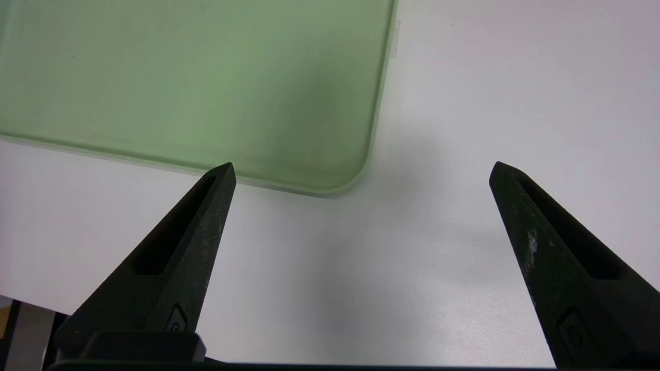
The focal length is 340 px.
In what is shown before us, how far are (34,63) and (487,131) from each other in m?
0.413

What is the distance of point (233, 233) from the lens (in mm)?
267

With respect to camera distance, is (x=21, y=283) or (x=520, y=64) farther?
(x=21, y=283)

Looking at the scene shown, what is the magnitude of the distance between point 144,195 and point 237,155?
0.303 ft

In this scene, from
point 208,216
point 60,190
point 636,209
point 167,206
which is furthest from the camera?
point 60,190

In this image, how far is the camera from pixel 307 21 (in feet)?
0.881

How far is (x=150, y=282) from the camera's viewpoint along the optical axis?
7.0cm

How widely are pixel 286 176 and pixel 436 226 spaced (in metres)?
0.118

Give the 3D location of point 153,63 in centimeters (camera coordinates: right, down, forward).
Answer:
(-15.8, -11.0, 29.3)

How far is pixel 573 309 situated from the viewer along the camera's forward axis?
0.074 metres

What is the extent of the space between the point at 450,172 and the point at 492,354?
0.414 feet

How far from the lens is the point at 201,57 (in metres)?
0.284

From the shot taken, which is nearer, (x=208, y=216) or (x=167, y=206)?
(x=208, y=216)

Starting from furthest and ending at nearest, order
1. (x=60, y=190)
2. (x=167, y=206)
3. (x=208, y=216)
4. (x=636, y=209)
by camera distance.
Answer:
(x=60, y=190) > (x=167, y=206) > (x=636, y=209) > (x=208, y=216)

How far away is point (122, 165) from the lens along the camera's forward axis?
29.2 cm

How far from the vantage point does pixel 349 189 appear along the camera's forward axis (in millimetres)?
252

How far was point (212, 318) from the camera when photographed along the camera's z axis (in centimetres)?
26.5

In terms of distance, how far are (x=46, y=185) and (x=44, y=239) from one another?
0.050m

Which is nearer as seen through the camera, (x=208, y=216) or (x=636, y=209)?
(x=208, y=216)

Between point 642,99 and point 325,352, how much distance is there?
0.278m

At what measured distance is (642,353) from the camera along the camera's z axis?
0.060 m

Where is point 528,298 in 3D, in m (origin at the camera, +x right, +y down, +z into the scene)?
(0.131, 0.074, 0.221)

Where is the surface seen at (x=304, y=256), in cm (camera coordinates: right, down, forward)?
(-2.1, 5.2, 25.4)
